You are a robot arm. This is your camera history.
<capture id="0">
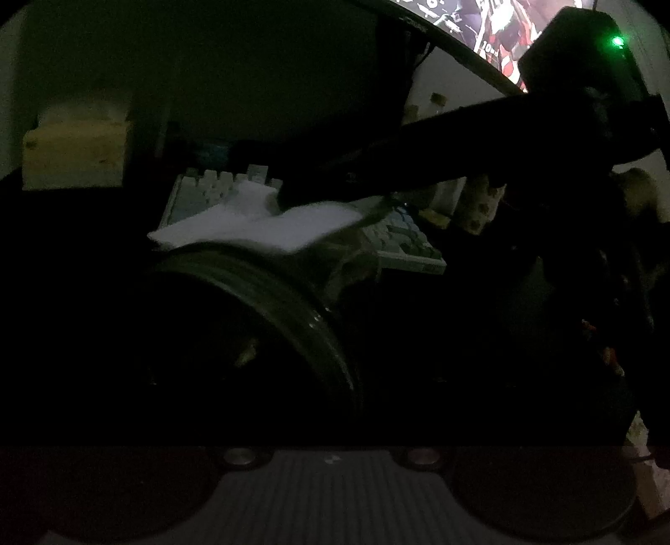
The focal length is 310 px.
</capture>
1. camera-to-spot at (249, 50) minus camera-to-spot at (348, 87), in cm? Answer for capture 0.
-9.5 cm
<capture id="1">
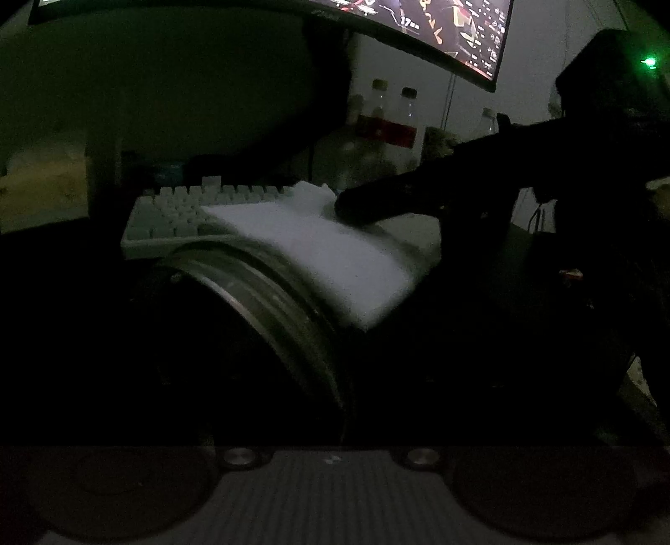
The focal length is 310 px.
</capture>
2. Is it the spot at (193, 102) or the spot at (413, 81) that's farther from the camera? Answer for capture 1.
the spot at (413, 81)
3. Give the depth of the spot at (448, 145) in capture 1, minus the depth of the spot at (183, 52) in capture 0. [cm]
19.7 cm
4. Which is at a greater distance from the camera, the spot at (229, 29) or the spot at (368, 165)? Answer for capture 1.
the spot at (368, 165)
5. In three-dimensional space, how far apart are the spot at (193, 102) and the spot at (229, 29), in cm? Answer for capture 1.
15.4 cm
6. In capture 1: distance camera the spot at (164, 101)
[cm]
42.3 cm
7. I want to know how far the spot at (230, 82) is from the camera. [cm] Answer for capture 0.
39.2 cm
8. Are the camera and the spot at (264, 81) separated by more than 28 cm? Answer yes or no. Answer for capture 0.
yes
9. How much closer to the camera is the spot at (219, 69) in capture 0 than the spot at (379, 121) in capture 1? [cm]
19.3 cm
